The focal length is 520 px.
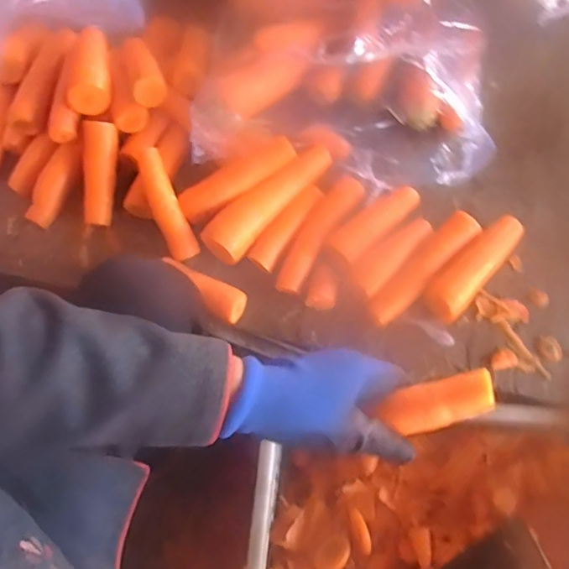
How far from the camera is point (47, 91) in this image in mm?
670

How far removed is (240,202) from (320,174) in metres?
0.11

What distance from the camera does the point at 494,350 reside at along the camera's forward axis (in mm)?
560

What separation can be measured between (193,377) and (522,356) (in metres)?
0.39

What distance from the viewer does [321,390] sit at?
0.35 metres

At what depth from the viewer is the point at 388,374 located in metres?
0.38

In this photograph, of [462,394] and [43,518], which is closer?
[462,394]

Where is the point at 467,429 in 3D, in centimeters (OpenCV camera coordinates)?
(20.3, 16.1, 57.4)

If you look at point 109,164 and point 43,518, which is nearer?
point 43,518

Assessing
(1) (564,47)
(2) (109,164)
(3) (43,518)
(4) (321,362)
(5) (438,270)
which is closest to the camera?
(4) (321,362)

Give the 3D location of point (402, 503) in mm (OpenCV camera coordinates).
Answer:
(129, 240, 565)

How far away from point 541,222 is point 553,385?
19.7 centimetres

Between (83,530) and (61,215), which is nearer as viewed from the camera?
(83,530)

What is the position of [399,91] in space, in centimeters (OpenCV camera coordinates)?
(14.9, -24.8, 66.4)

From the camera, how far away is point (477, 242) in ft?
1.89

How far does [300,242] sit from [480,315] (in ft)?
0.72

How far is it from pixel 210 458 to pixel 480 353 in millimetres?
460

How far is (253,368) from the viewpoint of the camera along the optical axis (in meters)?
0.36

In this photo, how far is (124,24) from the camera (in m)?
0.65

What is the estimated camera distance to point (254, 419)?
1.129ft

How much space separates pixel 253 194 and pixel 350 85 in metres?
0.20

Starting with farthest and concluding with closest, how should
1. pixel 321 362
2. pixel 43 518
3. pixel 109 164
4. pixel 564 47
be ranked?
pixel 564 47
pixel 109 164
pixel 43 518
pixel 321 362

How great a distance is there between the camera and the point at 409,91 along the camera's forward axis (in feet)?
2.16
